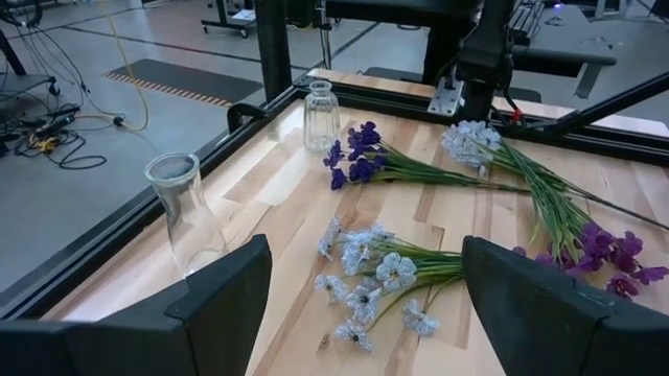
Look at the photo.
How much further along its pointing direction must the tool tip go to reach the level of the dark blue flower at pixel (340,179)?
Roughly 38.1 centimeters.
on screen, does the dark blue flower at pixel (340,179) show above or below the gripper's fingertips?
Above.
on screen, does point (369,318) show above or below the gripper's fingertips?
Below.
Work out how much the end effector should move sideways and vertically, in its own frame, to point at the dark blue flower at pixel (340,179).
Left: 0.8 centimeters; down: 9.9 centimeters.
